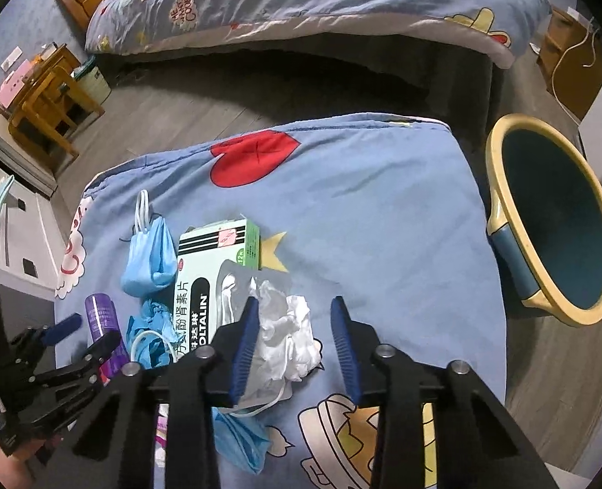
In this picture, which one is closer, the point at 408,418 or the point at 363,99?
the point at 408,418

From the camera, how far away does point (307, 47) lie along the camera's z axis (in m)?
0.426

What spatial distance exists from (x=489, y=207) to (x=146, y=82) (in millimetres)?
1321

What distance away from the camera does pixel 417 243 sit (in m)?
0.190

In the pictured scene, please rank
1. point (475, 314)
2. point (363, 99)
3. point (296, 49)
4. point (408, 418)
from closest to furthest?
point (408, 418) < point (475, 314) < point (296, 49) < point (363, 99)

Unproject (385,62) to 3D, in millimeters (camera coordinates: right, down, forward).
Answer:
(160, -337, 356)

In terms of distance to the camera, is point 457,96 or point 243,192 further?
point 457,96

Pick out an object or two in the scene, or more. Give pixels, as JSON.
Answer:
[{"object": "crumpled white tissue", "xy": [286, 332]}, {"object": "bin", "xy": [552, 230]}]

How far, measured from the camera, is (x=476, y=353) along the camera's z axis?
15.0 centimetres

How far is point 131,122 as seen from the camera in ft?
2.359

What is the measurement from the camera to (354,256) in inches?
7.69

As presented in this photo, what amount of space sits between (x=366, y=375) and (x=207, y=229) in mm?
173

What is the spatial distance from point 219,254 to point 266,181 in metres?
0.086

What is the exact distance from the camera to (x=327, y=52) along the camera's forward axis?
0.421 metres

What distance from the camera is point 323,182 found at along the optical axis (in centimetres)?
22.0

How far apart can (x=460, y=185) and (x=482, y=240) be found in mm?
56

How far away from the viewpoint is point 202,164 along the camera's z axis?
236mm

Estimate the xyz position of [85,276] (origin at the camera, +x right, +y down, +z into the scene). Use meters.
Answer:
(-0.266, 0.040, 0.223)
